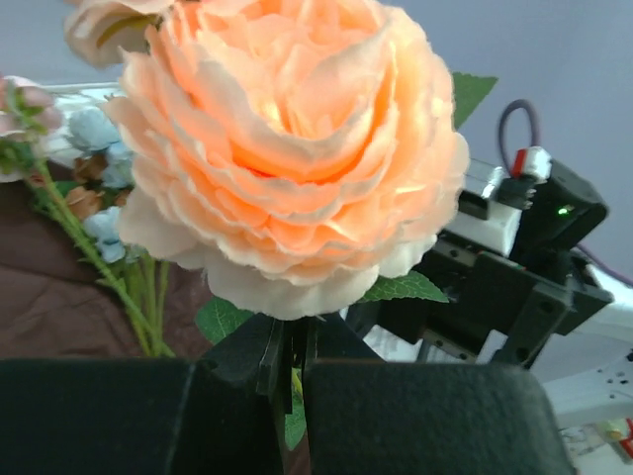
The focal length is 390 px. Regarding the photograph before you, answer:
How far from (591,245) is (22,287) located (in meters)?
0.785

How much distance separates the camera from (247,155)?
2.79 inches

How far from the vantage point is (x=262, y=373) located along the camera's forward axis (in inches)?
2.58

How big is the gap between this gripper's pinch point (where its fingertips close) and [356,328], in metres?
0.145

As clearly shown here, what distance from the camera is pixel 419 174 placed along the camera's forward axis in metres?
0.079

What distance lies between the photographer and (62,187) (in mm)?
427

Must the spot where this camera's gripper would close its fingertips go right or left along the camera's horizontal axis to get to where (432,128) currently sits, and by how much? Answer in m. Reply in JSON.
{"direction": "right", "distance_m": 0.029}

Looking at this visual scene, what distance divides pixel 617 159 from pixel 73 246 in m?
0.744

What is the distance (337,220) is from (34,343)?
40.3cm

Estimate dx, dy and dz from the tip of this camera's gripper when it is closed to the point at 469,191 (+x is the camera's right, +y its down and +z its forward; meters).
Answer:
(0.098, -0.050, 0.088)

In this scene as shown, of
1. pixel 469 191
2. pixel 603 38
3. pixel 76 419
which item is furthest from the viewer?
pixel 603 38

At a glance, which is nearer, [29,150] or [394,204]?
[394,204]

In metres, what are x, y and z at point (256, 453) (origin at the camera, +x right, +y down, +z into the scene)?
(-0.010, 0.033, 0.060)

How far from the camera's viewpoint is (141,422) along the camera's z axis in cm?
3.0

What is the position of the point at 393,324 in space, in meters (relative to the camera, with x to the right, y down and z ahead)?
(0.060, 0.067, 0.317)

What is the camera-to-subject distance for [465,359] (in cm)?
29.1

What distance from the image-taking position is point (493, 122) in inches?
26.57

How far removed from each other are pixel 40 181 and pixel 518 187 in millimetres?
460

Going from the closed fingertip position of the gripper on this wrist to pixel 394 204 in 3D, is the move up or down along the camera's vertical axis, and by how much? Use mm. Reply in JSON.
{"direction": "up", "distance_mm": 26}

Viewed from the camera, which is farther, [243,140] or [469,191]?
[469,191]

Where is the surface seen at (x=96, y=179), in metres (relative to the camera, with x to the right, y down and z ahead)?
(-0.266, -0.075, 0.458)

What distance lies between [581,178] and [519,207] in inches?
4.77

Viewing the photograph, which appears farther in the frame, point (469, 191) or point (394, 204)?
point (469, 191)

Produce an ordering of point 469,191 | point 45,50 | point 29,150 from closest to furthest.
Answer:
point 469,191 → point 29,150 → point 45,50

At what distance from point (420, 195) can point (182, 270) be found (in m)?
0.477

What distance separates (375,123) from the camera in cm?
7.4

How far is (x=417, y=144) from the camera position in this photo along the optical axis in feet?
0.247
